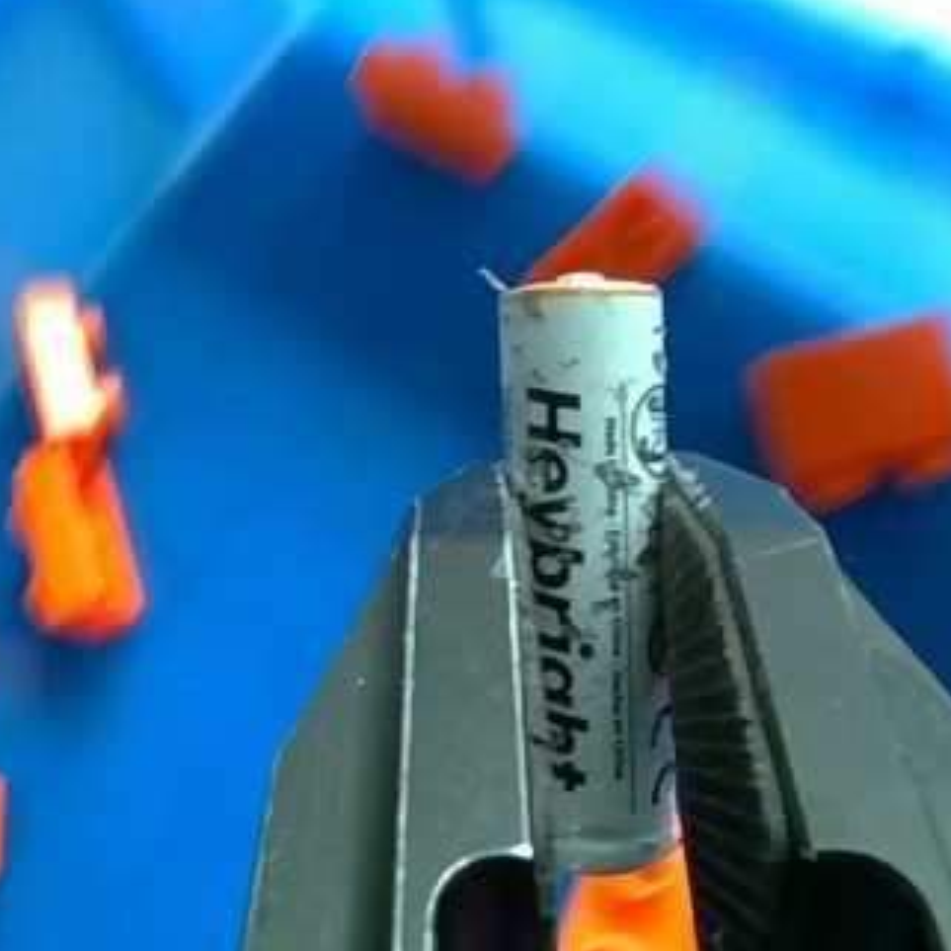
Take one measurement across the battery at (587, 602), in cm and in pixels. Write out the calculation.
Physical span ≈ 4.7 cm
Edge pixels: (580, 274), (593, 869)
Span in pixels = √((593 − 580)² + (869 − 274)²) = 595 px
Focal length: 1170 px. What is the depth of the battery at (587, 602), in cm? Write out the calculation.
Depth = focal length × physical span / span in pixels = 1170 × 4.7 / 595 = 9.2 cm
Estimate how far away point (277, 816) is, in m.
0.062
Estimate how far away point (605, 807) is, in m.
0.092
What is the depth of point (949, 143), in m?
0.147
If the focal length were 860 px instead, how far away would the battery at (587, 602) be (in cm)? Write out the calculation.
Depth = focal length × physical span / span in pixels = 860 × 4.7 / 595 = 6.8 cm
